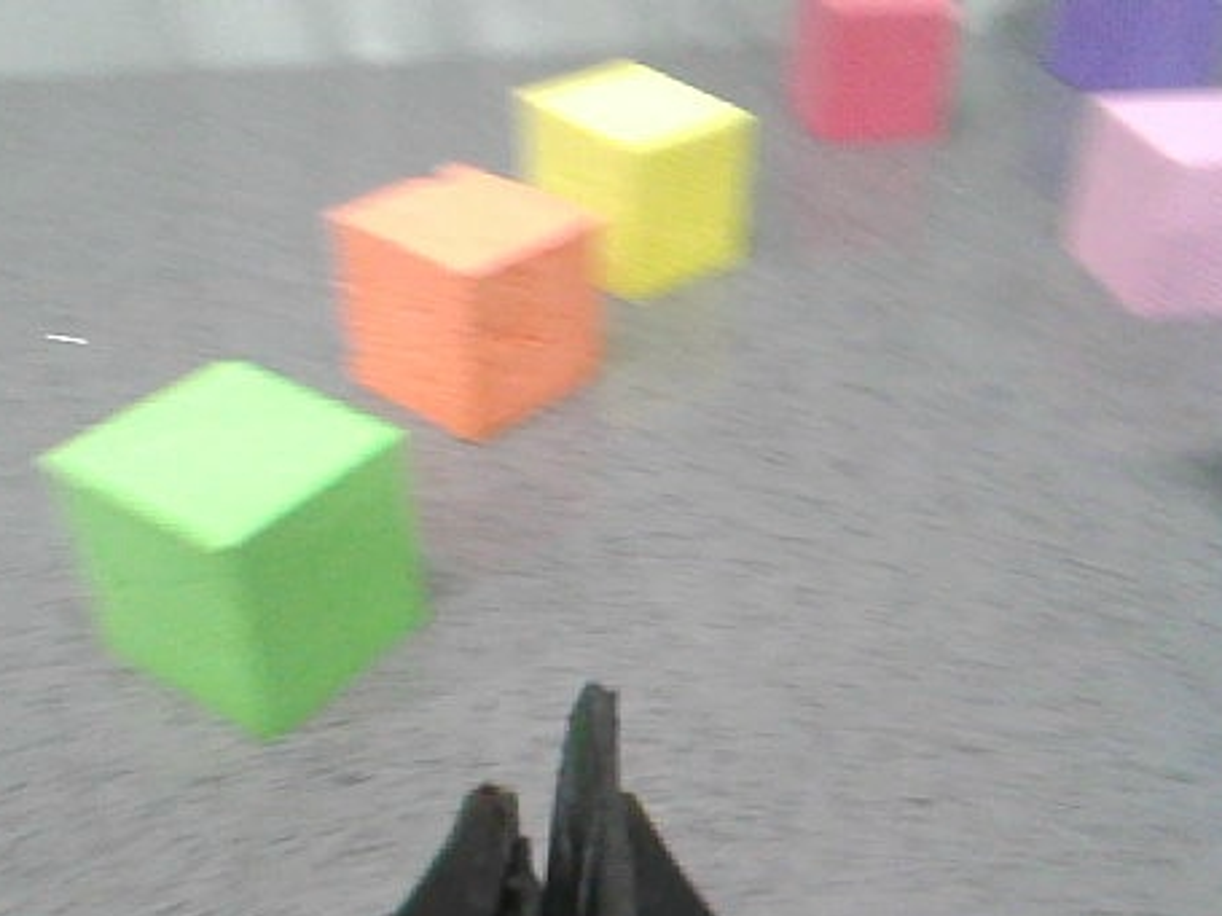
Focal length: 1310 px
In camera coordinates, the green cube located at x=237, y=511 has a depth of 297 mm.
Edge to edge, the green cube located at x=237, y=511 spans 90 mm.
